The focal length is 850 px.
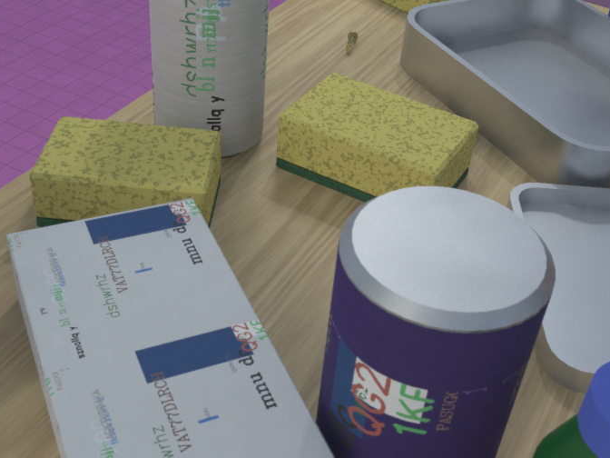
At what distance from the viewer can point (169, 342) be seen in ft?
1.113

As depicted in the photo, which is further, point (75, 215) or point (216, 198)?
point (216, 198)

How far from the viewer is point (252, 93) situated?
49.1 centimetres

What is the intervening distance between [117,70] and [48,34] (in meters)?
0.239

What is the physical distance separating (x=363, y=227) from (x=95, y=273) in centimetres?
13.5

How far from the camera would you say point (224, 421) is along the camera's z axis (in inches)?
12.24

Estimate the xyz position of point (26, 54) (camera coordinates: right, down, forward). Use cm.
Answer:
(-63.8, -40.1, 197.7)

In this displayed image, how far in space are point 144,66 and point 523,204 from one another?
1.601 m

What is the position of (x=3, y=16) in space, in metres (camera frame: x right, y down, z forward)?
(-0.739, -0.519, 2.112)

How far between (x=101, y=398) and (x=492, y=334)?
0.145 metres

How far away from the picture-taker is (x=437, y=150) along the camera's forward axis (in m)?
0.467

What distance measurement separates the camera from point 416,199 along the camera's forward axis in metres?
0.306

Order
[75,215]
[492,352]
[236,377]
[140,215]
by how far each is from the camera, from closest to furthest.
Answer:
1. [492,352]
2. [236,377]
3. [140,215]
4. [75,215]

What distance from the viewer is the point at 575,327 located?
0.415m

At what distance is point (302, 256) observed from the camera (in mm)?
446

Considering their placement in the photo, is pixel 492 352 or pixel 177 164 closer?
pixel 492 352

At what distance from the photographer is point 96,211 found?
439mm
